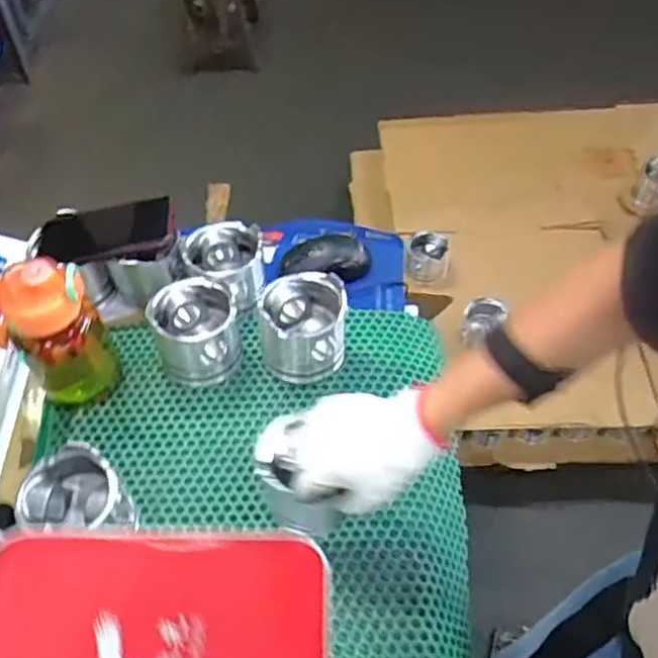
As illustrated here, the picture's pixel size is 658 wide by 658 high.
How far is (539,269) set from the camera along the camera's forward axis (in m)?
1.84

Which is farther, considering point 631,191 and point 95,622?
point 631,191

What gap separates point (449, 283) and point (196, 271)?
3.358ft

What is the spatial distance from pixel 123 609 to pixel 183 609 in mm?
20

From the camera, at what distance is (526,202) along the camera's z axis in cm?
185.0

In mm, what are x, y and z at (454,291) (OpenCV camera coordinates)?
(298, -86, 1692)

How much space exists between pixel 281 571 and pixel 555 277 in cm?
175.2

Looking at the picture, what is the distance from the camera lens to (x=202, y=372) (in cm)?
74.4

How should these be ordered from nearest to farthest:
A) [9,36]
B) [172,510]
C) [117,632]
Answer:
[117,632] < [172,510] < [9,36]

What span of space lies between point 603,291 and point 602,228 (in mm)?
166

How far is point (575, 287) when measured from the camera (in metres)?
1.88

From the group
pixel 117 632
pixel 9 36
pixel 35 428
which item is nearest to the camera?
pixel 117 632

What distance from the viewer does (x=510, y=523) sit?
1492 millimetres

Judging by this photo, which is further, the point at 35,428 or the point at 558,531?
the point at 558,531

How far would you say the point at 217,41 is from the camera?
245.1cm

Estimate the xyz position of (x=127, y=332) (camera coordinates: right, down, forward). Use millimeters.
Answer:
(-237, 4, 800)

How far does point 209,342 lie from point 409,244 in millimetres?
983

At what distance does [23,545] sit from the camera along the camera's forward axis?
22.2 cm

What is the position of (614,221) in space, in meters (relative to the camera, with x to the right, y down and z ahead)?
(0.729, -0.270, 1.860)

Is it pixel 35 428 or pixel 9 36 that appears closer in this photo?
pixel 35 428

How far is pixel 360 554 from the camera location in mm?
630

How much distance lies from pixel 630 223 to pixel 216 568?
188.4 cm

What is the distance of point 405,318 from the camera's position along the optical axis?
2.756ft
